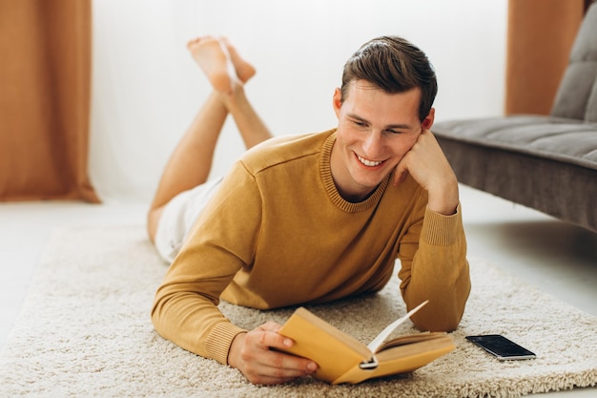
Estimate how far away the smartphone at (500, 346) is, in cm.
163.9
